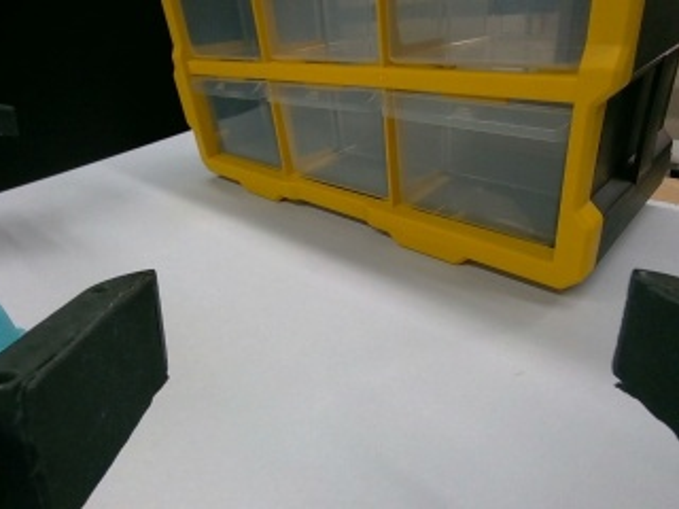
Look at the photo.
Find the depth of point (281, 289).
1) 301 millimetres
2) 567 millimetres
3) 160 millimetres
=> 1)
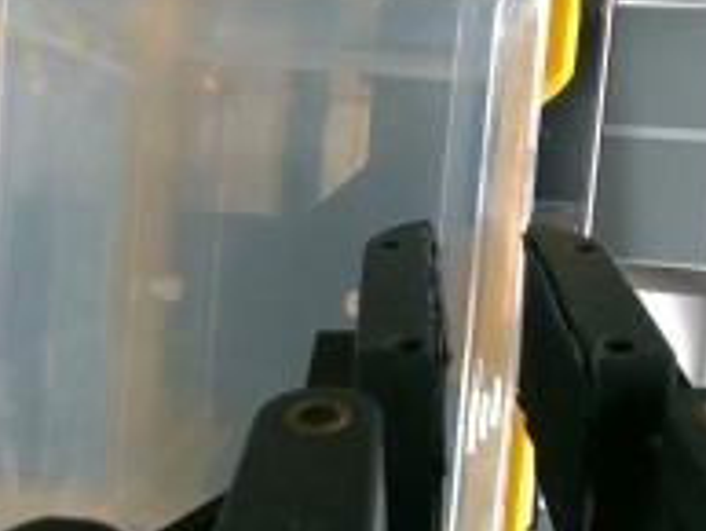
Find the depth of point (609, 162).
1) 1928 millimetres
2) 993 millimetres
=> 1)
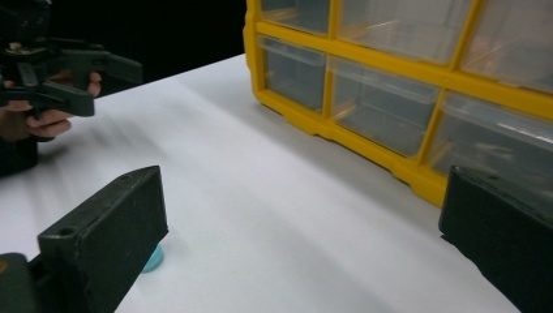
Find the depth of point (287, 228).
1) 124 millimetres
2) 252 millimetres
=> 2)
